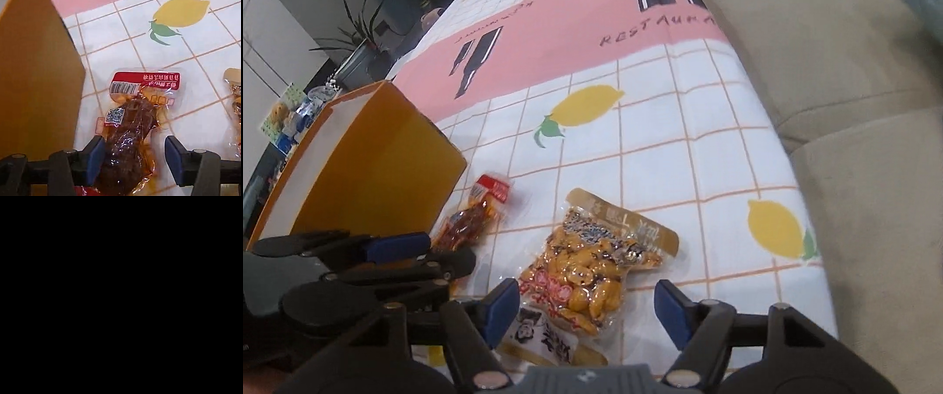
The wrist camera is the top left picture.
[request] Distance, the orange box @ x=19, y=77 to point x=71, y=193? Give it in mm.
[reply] 76 millimetres
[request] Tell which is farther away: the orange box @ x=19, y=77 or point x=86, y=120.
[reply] Point x=86, y=120
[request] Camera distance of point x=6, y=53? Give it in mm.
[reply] 111 millimetres
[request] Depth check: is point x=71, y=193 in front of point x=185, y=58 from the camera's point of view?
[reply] Yes
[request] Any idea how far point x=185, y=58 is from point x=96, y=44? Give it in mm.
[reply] 94 millimetres
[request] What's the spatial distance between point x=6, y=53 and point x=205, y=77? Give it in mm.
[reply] 160 millimetres
